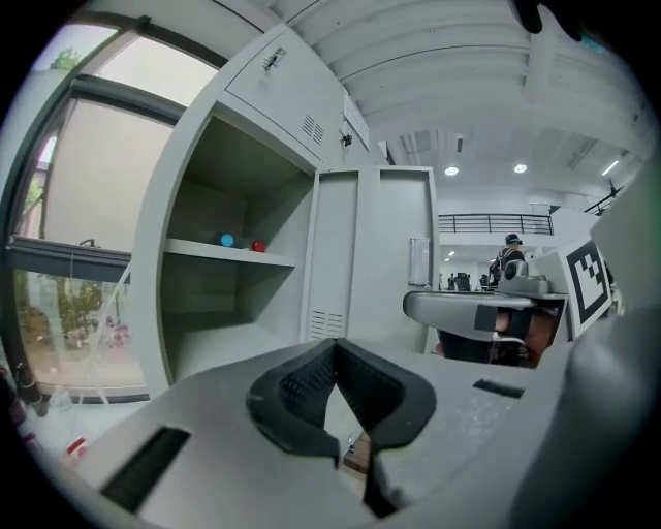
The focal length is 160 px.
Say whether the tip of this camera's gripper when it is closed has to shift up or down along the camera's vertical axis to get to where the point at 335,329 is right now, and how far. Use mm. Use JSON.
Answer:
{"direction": "down", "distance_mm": 83}

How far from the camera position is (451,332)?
0.299 ft

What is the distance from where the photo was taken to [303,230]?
362 mm

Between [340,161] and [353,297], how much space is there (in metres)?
0.377

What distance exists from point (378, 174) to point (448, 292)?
0.927 ft

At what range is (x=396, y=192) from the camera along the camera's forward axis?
11.63 inches

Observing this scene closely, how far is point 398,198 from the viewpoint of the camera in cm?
29.3

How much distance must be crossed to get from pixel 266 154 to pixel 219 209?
343 mm

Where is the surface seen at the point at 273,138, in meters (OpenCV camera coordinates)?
(-0.108, -0.230, 0.233)

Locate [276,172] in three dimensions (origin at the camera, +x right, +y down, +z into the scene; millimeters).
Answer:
(-142, -236, 356)

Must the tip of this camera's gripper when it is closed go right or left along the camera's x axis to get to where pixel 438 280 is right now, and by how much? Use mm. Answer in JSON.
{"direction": "right", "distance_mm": 185}

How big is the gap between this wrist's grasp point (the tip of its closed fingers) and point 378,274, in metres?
0.201

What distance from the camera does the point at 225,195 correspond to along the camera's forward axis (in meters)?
0.496

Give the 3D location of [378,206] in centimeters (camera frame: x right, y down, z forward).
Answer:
(9.3, -11.3, 29.1)

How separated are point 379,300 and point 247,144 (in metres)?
0.408

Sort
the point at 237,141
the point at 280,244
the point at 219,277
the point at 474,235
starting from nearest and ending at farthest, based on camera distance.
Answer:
1. the point at 237,141
2. the point at 280,244
3. the point at 219,277
4. the point at 474,235

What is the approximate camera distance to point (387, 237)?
0.968 feet

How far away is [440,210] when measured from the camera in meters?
4.762

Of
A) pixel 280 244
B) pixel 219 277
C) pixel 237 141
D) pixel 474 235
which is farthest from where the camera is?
pixel 474 235

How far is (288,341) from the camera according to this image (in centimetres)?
35.8

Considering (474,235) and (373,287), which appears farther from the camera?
(474,235)

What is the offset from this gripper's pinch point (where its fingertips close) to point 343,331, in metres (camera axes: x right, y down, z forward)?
(0.016, 0.085, 0.191)

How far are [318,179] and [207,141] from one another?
26.6cm

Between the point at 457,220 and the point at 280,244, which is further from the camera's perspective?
the point at 457,220

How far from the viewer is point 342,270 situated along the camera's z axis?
0.311m

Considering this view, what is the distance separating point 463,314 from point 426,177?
1.003ft

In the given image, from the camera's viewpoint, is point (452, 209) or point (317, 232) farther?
point (452, 209)
